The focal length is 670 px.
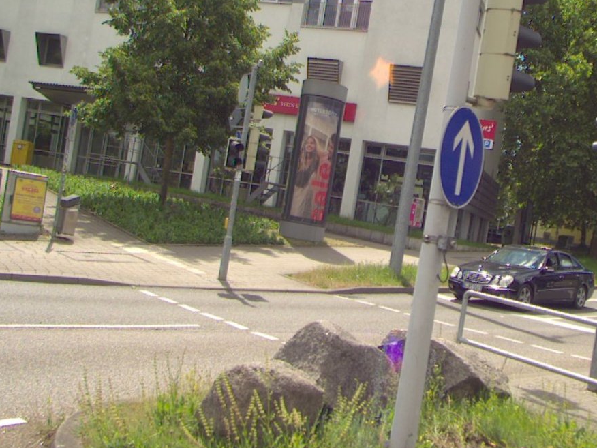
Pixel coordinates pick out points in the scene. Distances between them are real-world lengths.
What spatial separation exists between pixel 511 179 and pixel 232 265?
33.1m

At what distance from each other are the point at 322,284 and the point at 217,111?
8276 millimetres

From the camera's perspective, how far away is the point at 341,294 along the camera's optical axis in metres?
14.3

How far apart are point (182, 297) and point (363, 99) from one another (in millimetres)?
19094

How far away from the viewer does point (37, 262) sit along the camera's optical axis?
12.3m

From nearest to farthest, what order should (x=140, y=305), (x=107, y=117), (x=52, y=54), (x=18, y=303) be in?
(x=18, y=303)
(x=140, y=305)
(x=107, y=117)
(x=52, y=54)

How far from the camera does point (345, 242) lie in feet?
71.5

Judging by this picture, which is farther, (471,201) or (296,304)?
(296,304)

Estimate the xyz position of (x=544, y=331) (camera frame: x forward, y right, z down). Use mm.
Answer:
(11465, 4328, 1826)

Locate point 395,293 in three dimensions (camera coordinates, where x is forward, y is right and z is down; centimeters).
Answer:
(1514, 223, 152)

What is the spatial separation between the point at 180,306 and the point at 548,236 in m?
72.4

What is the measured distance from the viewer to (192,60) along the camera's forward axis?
72.5 ft

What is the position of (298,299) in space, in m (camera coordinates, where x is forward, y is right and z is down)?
(12.57, 0.02, 1.35)

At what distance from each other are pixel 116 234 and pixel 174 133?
3.98m

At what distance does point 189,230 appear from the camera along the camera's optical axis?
1858cm

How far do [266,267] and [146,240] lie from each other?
3.17 m

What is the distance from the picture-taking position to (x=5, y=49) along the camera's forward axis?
120 feet

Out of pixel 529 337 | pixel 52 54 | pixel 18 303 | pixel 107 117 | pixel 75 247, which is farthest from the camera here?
pixel 52 54

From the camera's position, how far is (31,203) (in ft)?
50.4

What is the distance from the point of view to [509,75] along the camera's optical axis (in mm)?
3974

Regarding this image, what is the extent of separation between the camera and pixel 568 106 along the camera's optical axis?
99.7 feet

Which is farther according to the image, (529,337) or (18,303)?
(529,337)

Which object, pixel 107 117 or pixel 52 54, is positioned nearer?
pixel 107 117
